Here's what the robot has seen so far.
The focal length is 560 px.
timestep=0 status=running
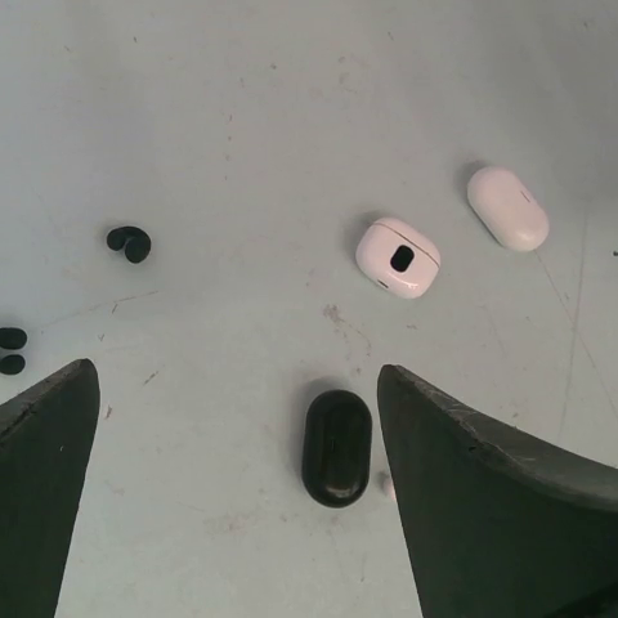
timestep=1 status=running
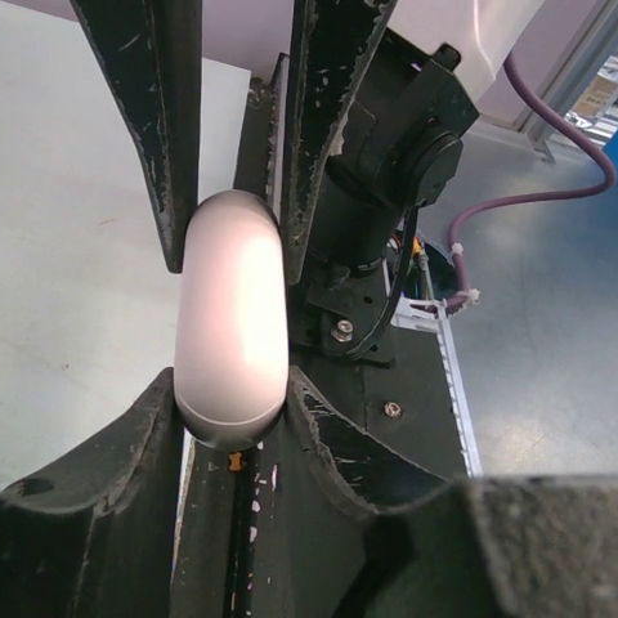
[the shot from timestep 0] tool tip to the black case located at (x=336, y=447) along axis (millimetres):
58
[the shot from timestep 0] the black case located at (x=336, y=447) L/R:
right
